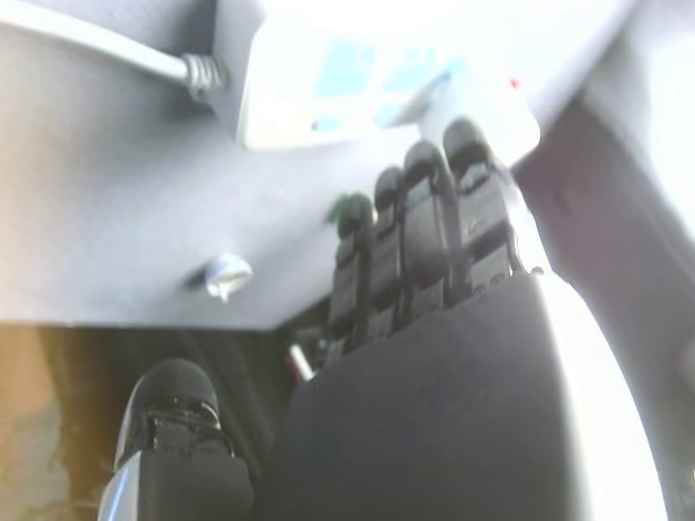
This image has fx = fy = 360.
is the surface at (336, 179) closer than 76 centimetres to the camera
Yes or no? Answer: yes
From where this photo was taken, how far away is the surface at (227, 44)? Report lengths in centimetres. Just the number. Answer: 14.7
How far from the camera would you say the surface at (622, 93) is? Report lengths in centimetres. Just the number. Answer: 49.2
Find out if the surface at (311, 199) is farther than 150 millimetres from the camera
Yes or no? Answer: yes
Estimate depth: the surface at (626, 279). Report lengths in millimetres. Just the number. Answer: 583
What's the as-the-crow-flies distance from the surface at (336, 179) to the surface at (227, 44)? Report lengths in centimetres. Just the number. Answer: 20.0
